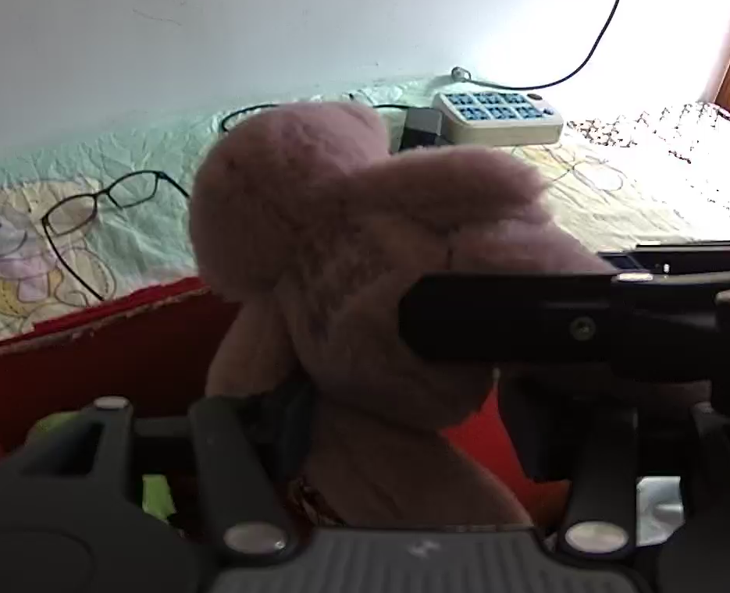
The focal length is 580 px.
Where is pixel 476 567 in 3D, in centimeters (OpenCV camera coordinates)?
(1.1, 2.9, 5.6)

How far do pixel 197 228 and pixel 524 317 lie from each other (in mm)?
83

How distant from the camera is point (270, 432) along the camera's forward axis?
0.343 feet

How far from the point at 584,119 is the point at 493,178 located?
1.090 meters

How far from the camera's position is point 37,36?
0.499 metres

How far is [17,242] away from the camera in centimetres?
46.7

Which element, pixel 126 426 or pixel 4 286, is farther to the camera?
pixel 4 286

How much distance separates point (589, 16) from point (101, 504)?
42.03 inches

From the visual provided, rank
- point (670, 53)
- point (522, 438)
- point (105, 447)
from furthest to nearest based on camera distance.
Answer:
point (670, 53) → point (522, 438) → point (105, 447)

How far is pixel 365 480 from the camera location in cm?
12.8

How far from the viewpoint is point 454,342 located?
4.46 inches

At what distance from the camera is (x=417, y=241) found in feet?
0.402

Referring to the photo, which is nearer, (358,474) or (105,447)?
(105,447)

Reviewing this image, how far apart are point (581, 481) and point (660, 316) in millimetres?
35

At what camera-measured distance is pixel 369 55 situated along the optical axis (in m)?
0.742

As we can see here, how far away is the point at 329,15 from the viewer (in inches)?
26.26

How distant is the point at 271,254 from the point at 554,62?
0.959m

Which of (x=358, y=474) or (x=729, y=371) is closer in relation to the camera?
(x=729, y=371)

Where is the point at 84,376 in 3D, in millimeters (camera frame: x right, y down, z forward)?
(-143, 43, 270)

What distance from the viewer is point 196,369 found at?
31.0 cm

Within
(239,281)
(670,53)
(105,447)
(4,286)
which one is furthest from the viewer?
(670,53)

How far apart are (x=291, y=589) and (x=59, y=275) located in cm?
46.8

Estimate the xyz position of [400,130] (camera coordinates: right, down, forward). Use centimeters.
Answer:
(4.1, -19.9, 68.2)
